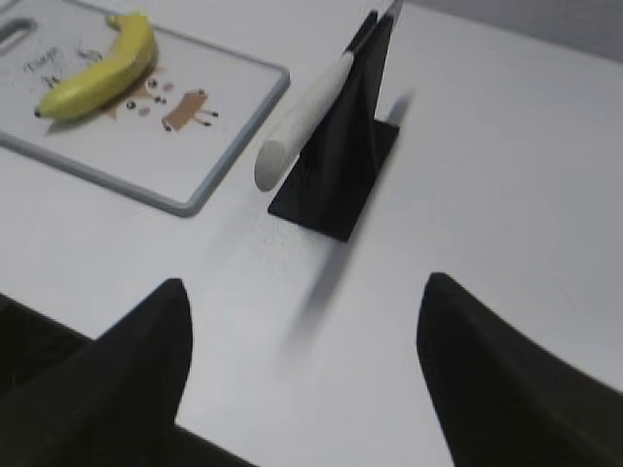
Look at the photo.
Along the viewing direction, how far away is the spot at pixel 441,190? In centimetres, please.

~45.3cm.

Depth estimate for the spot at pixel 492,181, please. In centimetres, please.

~46.2cm.

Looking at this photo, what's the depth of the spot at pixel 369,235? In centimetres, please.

~41.8cm.

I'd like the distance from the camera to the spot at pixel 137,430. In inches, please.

~3.3in.

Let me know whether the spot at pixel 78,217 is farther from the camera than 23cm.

Yes.

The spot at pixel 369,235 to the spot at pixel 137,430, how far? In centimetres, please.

~34.3cm.

